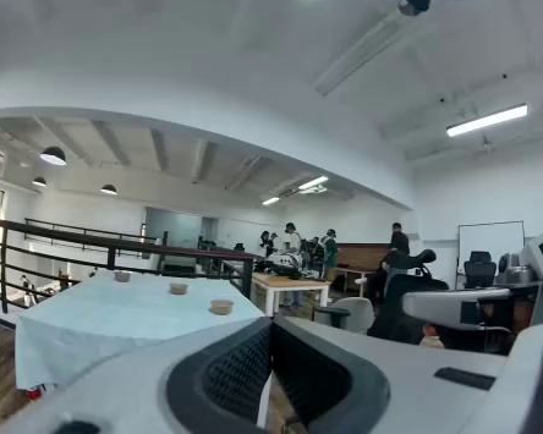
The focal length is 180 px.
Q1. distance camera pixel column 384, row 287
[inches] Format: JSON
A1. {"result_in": 136.2}

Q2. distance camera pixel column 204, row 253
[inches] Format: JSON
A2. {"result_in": 63.9}

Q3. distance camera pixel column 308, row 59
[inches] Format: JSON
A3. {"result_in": 83.8}

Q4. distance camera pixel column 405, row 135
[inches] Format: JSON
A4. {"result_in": 120.6}

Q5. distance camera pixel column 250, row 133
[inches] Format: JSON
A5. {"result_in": 75.5}

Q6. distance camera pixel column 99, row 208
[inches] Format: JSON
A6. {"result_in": 186.5}

